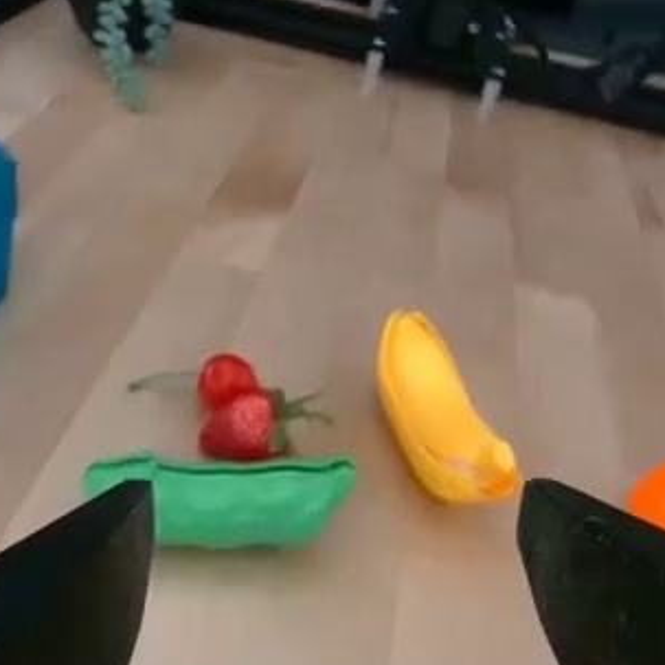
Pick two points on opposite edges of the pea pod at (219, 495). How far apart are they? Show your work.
True size ≈ 2.9 cm
Endpoints: (219, 547), (220, 462)
Size in pixels = √((220 − 219)² + (547 − 462)²) = 85 px
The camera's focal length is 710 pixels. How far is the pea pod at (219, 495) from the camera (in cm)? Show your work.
Distance = focal length × true size ÷ size in pixels = 710 × 2.9 ÷ 85 = 24.2 cm
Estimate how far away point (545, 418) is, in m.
0.331
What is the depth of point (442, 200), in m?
0.470
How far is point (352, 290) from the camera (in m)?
0.381
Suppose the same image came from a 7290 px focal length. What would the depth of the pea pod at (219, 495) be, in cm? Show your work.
Distance = focal length × true size ÷ size in pixels = 7290 × 2.9 ÷ 85 = 248.7 cm
